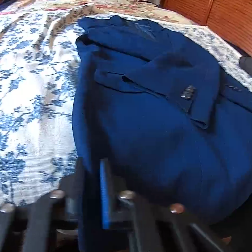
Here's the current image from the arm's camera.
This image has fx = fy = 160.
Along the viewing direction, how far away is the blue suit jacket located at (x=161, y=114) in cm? 18.3cm
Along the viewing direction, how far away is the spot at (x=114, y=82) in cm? 21.1cm
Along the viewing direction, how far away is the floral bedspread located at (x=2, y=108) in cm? 14.1cm
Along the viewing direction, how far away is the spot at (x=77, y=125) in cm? 13.4cm
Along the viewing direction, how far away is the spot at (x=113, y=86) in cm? 20.5cm
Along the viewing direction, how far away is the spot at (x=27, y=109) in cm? 14.8cm
